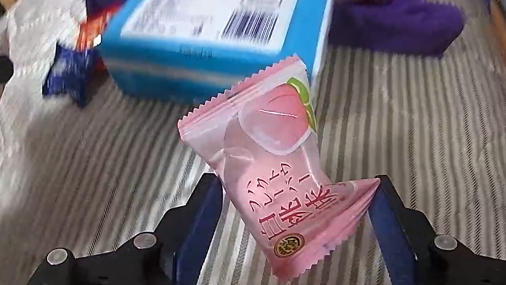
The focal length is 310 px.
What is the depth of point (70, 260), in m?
0.06
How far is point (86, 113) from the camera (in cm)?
21.1
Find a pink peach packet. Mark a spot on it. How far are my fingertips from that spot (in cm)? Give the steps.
Where the fingertips would meet: pixel (298, 186), depth ≈ 12.9 cm
Pink peach packet: pixel (257, 132), depth ≈ 10.7 cm
Forward = object depth - fingertip depth = 10.7 - 12.9 = -2.2 cm
Right of the fingertips ≈ -1.4 cm
Down from the fingertips ≈ -2.6 cm
Straight-line distance = √(forward² + right² + down²) = √((-2.2)² + (-1.4)² + (-2.6)²) = 3.7 cm
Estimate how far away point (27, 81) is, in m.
0.23
